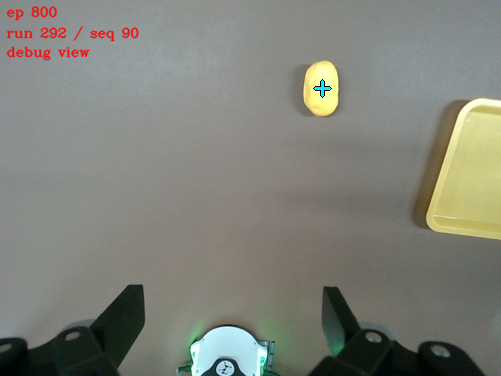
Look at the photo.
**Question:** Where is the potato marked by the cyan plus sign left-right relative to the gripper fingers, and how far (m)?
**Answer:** 0.127 m right.

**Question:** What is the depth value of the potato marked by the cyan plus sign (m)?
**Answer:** Approx. 0.515 m.

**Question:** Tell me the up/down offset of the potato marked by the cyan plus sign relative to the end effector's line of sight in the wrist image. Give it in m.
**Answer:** 0.205 m up.

